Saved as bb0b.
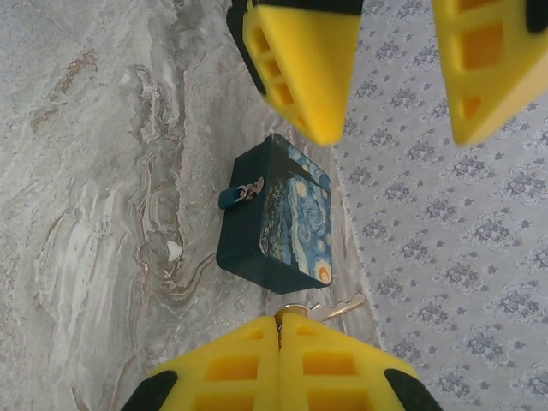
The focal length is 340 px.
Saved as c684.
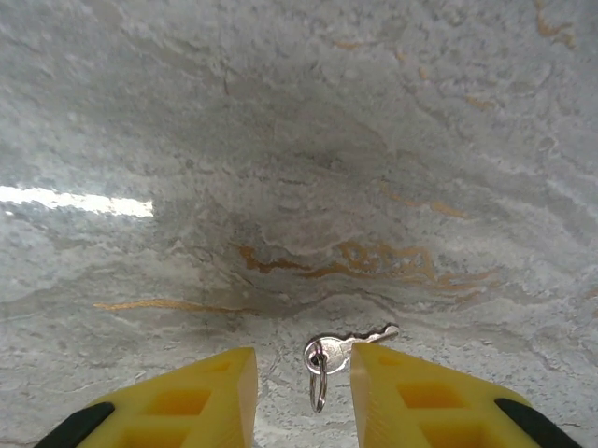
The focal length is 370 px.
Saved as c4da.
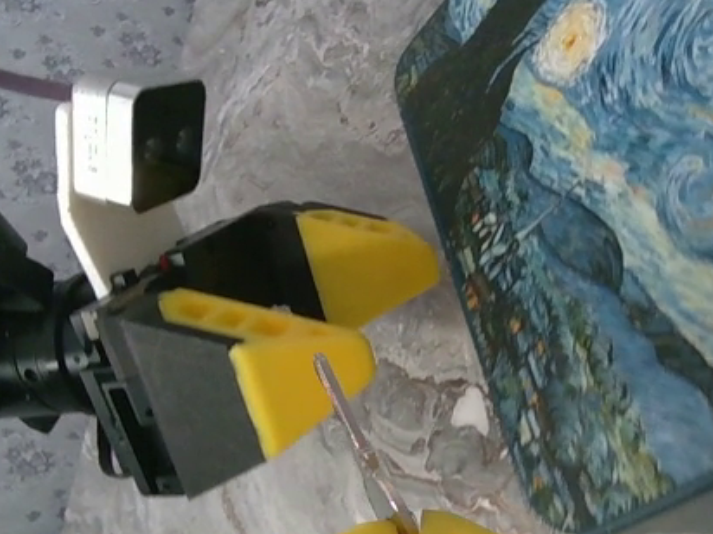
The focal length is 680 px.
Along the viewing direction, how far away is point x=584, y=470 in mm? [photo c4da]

around 138 mm

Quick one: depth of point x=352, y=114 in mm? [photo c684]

around 84 mm

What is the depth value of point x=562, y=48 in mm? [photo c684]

around 84 mm

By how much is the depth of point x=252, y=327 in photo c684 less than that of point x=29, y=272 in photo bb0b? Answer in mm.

145 mm

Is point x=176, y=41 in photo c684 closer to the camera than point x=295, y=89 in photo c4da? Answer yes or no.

yes

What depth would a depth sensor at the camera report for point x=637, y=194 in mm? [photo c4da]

around 145 mm

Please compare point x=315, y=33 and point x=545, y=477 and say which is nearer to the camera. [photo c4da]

point x=545, y=477

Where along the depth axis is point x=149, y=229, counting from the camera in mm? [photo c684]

around 89 mm

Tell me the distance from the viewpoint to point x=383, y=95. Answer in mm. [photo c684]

around 84 mm

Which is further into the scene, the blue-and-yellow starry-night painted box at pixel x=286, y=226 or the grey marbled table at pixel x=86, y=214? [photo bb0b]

the blue-and-yellow starry-night painted box

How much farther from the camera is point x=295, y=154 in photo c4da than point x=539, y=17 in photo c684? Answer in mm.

381 mm

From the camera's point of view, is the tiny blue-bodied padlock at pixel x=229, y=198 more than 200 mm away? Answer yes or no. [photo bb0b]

yes

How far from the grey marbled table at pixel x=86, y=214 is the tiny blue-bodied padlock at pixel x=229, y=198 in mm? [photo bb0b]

around 162 mm

